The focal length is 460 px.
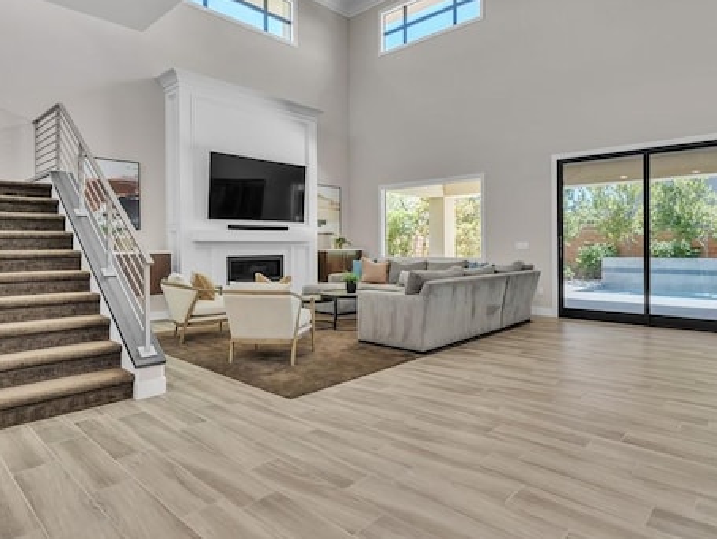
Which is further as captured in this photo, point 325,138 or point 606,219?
point 325,138

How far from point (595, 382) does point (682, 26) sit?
17.1 ft

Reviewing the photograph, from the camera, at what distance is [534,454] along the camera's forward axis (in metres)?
2.49

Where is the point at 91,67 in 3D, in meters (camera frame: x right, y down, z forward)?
(-3.82, -2.93, 6.92)

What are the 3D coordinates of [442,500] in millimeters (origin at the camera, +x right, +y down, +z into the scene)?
(388, 1035, 2101)

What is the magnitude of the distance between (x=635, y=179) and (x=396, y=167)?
176 inches

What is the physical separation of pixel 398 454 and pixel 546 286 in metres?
5.35

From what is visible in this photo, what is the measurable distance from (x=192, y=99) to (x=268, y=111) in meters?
1.39

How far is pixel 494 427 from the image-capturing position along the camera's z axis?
2870mm

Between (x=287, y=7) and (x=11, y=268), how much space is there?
24.2 ft

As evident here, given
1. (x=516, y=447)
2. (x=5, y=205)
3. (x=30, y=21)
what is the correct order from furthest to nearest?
(x=30, y=21) > (x=5, y=205) > (x=516, y=447)

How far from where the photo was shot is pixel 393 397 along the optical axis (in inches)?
139

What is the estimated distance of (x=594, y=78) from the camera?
253 inches

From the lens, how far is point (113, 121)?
7095mm

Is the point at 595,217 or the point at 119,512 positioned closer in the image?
the point at 119,512

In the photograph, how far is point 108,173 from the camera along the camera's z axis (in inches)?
276

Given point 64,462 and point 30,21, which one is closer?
point 64,462

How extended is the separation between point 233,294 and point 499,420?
2.58 m

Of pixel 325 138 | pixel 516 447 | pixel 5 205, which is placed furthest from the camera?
pixel 325 138

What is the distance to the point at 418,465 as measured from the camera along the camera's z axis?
7.99ft

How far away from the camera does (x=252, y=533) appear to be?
195cm

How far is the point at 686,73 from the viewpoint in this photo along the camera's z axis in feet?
18.4

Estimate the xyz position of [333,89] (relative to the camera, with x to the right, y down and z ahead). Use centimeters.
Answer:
(-52, -395, 999)
